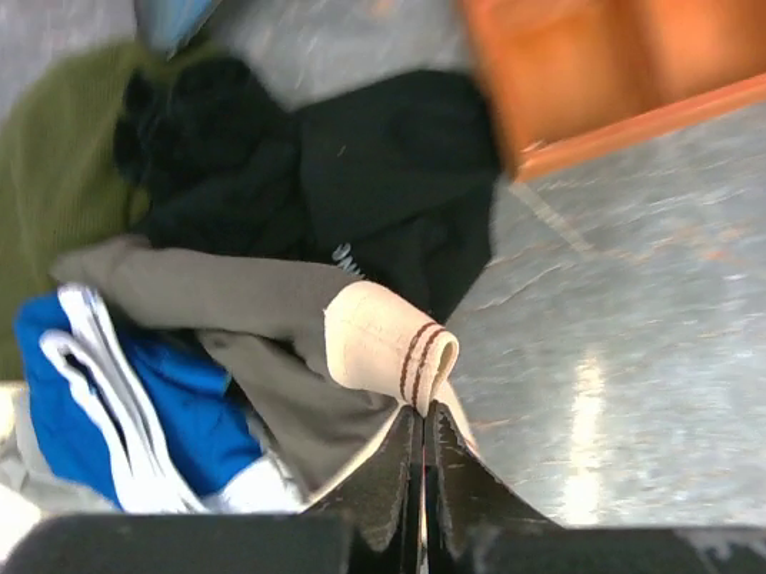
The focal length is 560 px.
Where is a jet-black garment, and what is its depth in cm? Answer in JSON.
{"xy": [370, 182], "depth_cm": 31.6}
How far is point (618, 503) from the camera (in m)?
0.363
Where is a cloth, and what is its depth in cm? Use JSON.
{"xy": [46, 192], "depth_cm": 31.6}
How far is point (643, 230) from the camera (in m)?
0.350
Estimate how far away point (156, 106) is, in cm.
28.3
